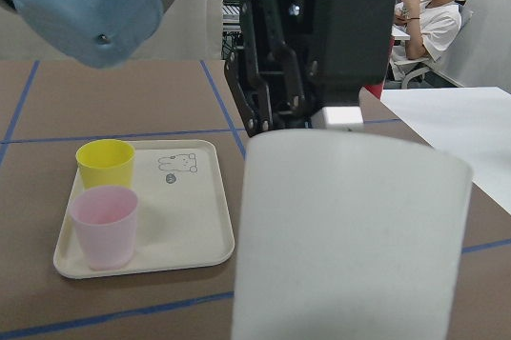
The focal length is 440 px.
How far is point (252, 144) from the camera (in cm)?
13.6
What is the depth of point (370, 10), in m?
0.164
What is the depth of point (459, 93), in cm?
151.3
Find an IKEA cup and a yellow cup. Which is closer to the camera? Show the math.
IKEA cup: pixel (103, 211), depth ≈ 55.8 cm
Yellow cup: pixel (105, 161), depth ≈ 64.6 cm
Compare the depths: 55.8 < 64.6
Answer: IKEA cup
